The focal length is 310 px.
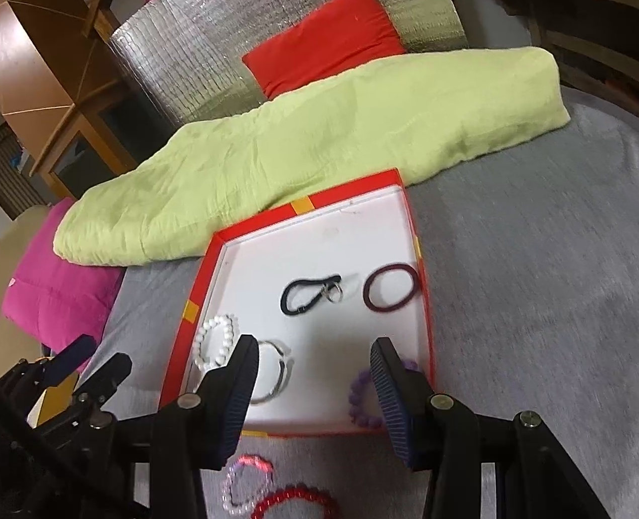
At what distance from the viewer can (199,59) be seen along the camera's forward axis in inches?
29.80

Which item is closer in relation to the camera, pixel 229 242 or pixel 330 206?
pixel 330 206

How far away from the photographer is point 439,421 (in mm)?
70

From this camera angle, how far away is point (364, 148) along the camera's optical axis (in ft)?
1.170

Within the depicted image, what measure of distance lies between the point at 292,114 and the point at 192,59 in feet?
2.104

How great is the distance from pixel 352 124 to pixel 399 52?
436mm

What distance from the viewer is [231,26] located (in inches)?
26.84

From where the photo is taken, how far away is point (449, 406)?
0.074 metres

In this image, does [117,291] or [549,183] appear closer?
[549,183]

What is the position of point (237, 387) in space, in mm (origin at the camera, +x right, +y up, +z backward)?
(-26, -41, -90)

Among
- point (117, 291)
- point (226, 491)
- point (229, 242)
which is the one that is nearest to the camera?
point (226, 491)

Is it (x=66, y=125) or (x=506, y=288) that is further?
(x=66, y=125)

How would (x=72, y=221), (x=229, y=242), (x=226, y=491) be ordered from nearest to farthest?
(x=226, y=491) < (x=229, y=242) < (x=72, y=221)

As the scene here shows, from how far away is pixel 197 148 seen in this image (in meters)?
0.569

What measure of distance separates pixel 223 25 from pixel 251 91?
24.4 centimetres

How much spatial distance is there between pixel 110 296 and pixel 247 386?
0.588 meters

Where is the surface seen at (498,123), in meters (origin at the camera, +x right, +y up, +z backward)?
(0.204, 0.154, -0.282)

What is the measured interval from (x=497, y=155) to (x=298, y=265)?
278mm

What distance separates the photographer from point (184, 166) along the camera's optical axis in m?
0.521

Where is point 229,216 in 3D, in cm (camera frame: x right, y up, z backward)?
(-12.1, 5.9, -40.1)

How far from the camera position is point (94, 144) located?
736 mm

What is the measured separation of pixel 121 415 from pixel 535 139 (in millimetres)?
659

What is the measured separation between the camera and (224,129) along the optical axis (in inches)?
23.46
